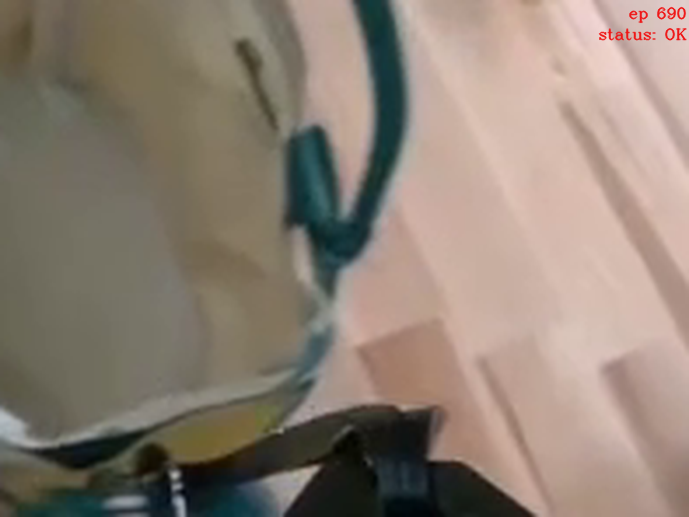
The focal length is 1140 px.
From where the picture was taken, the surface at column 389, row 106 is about 33.7 cm away.
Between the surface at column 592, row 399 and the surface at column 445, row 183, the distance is 10.8 cm.
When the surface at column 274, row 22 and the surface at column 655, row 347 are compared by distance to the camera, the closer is the surface at column 274, row 22.
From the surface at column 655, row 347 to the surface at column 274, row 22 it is 23.6 cm.
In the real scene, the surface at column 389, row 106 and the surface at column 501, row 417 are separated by 16.1 cm, point to point.
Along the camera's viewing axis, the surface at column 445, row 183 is 47.9 cm out.
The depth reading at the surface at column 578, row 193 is 49.3 cm.
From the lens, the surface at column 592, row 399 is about 45.9 cm away.
